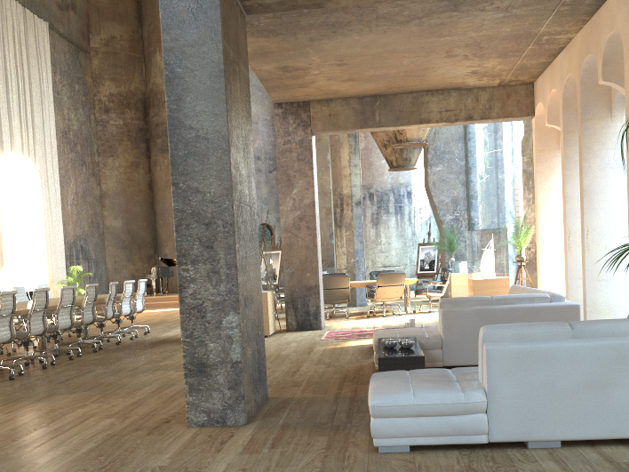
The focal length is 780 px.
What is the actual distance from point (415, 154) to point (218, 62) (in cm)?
1706

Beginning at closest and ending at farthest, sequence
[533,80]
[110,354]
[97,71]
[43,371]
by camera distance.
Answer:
[43,371], [110,354], [533,80], [97,71]

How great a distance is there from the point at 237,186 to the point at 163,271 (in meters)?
20.2

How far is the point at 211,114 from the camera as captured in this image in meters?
5.67

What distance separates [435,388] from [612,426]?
1.02 meters

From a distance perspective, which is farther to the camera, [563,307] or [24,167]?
[24,167]

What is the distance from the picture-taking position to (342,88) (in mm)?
12591

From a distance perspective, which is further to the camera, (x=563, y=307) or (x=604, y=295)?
(x=604, y=295)

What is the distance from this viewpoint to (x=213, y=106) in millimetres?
5667

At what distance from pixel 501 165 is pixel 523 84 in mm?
15270

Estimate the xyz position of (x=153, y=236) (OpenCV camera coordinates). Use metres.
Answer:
(-5.97, 0.02, 28.95)

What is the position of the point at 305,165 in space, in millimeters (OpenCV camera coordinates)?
(-160, -1164, 13346)

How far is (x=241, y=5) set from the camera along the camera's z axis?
258 inches

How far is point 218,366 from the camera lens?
18.4 feet

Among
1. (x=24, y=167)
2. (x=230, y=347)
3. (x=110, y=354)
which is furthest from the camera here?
(x=24, y=167)

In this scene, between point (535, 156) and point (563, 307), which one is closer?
point (563, 307)

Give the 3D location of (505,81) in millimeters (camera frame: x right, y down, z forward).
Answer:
(3036, -2428, 12806)

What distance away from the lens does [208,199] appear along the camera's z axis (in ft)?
18.5

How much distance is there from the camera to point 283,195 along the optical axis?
13.4m

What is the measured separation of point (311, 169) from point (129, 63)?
57.1 ft

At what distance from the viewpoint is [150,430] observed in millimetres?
5554

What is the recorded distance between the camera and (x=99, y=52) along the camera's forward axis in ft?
91.7

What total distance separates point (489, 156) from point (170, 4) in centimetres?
4140
